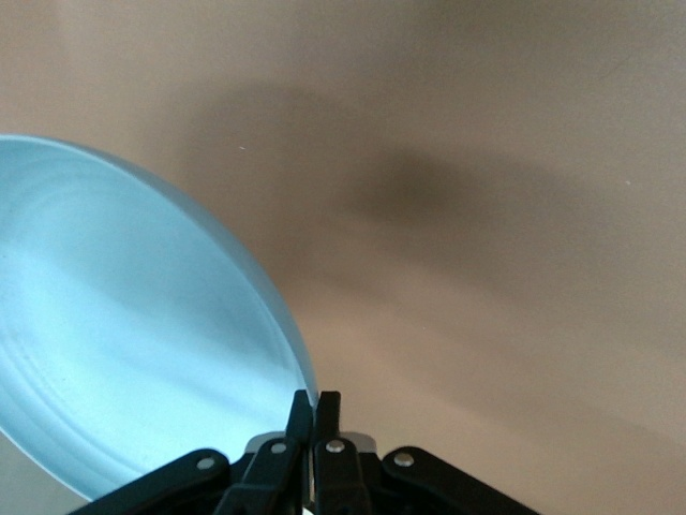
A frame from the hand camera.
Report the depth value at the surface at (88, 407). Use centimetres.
The surface at (88, 407) sits about 21 cm away.

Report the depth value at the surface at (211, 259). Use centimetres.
The surface at (211, 259) sits about 16 cm away.

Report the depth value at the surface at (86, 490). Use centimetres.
The surface at (86, 490) sits about 20 cm away.

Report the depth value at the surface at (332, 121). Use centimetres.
The surface at (332, 121) sits about 26 cm away.

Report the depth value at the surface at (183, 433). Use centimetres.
The surface at (183, 433) sits about 21 cm away.

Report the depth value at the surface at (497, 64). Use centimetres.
The surface at (497, 64) sits about 21 cm away.

